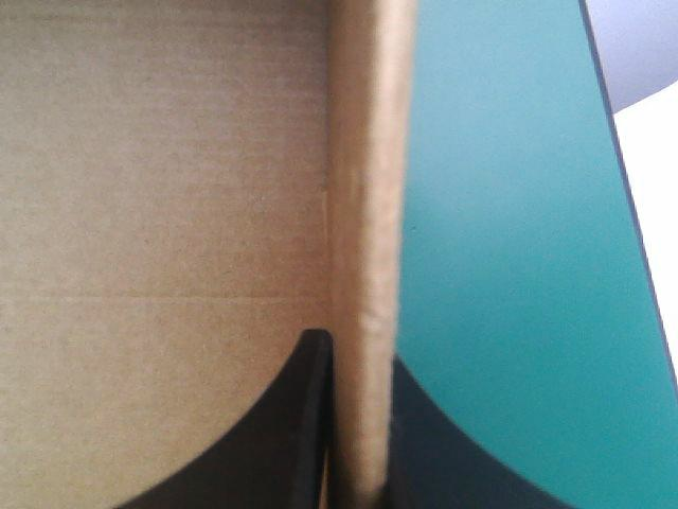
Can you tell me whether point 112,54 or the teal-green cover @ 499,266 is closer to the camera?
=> point 112,54
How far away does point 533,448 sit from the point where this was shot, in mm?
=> 193 millimeters
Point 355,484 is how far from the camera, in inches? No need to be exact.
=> 3 inches
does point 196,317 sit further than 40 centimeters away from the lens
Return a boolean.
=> false
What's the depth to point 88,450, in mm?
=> 163 millimeters
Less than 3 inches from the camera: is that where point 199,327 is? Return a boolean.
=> false
